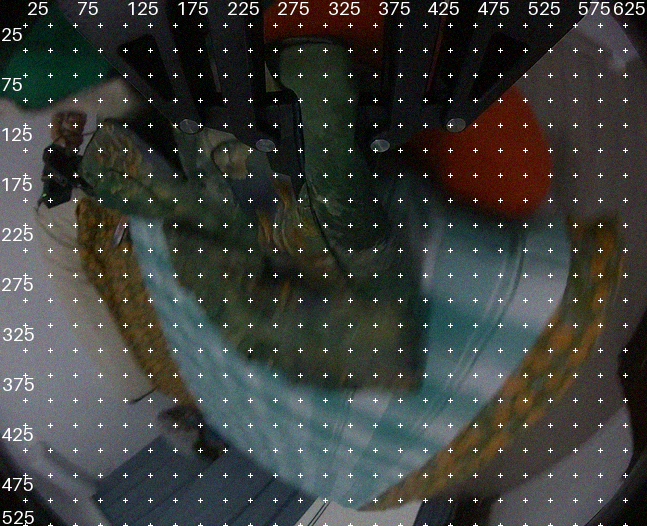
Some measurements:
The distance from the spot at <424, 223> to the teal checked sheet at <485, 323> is 0.156 m.
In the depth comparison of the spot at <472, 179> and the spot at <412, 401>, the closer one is the spot at <472, 179>.
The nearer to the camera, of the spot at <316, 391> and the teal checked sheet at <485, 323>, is the teal checked sheet at <485, 323>.
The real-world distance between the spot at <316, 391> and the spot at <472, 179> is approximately 0.514 m.
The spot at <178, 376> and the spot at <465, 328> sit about 1.651 m from each other.
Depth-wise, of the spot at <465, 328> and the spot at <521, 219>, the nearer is the spot at <521, 219>.
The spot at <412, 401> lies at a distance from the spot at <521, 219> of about 0.352 m.
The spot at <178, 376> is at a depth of 1.282 m.
